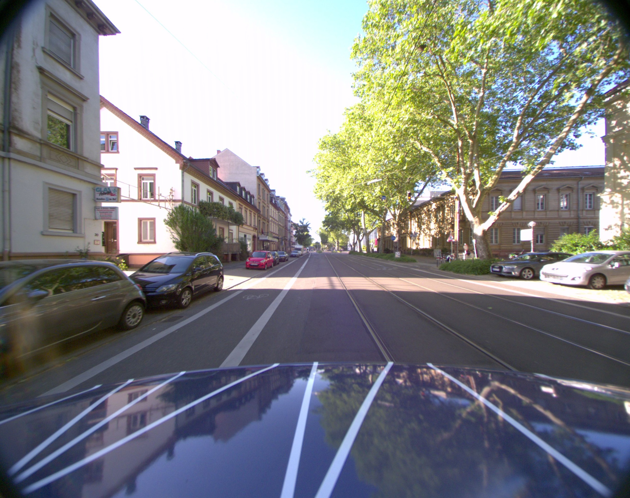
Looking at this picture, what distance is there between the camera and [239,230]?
25.8m

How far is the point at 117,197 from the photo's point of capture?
33.5ft

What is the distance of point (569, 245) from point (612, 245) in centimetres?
214

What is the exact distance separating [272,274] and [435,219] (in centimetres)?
3674

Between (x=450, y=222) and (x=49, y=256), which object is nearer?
(x=49, y=256)

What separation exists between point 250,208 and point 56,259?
26953mm

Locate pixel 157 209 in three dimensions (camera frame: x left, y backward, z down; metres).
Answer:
(12.03, -16.80, -3.15)

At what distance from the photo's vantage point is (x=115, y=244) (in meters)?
17.6

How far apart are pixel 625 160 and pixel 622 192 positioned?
2276mm

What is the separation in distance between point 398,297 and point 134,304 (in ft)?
24.0

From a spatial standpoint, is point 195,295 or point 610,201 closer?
point 195,295

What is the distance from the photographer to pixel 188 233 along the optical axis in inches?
646

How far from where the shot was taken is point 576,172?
98.2 feet

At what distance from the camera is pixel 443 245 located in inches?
1512

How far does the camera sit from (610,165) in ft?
53.7

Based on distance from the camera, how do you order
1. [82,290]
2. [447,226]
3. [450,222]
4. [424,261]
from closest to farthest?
[82,290]
[424,261]
[450,222]
[447,226]

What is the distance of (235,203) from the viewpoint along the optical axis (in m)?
28.0

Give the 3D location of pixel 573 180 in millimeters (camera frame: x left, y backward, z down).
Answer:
(-32346, -27755, -8900)

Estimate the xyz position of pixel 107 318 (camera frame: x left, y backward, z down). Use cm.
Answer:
(394, -418, 126)

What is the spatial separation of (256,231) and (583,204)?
44.9 m

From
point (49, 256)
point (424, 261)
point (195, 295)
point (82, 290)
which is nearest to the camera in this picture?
point (82, 290)

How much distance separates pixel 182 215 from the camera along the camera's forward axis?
16382 mm

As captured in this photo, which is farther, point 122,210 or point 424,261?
point 424,261
